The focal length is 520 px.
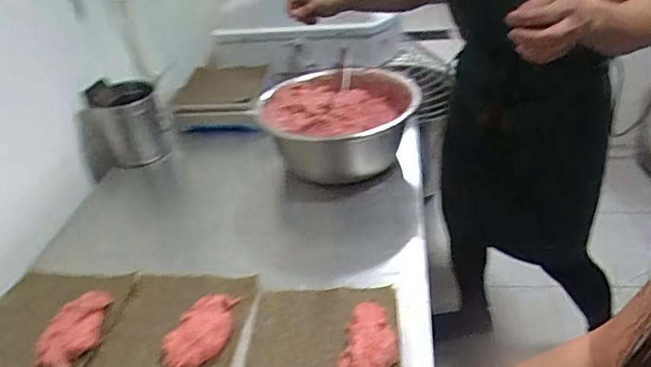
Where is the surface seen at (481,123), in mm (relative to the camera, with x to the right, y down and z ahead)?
(339, -131, 1127)

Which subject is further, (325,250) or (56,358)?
(325,250)

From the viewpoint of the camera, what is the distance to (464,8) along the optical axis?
3.376ft

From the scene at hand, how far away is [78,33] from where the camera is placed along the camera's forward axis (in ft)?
3.690

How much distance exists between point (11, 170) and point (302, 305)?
0.991m

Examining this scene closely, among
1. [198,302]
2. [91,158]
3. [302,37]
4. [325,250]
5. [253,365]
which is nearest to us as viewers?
[253,365]

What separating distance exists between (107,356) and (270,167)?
0.531m

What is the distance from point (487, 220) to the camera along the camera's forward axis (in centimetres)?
144.0

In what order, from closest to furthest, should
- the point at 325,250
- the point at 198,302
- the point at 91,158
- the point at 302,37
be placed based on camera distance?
the point at 198,302 < the point at 325,250 < the point at 91,158 < the point at 302,37

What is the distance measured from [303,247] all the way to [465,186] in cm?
64.7

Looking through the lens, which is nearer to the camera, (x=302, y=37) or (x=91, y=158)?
(x=91, y=158)

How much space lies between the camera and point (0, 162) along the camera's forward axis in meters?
1.289

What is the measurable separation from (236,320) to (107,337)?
0.560 ft

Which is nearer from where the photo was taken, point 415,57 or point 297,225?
point 297,225

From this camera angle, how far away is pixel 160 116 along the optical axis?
1091 millimetres

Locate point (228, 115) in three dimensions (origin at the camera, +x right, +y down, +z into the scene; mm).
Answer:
(-208, -145, 1123)

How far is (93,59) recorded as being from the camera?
120.2 cm

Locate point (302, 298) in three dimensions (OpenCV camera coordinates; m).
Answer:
(-0.031, 0.155, 0.702)

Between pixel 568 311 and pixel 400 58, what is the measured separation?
3.061ft

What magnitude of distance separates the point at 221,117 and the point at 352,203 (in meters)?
0.411

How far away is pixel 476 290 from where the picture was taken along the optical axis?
1.551 m

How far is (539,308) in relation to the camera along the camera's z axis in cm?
158.6

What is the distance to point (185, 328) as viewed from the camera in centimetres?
64.6
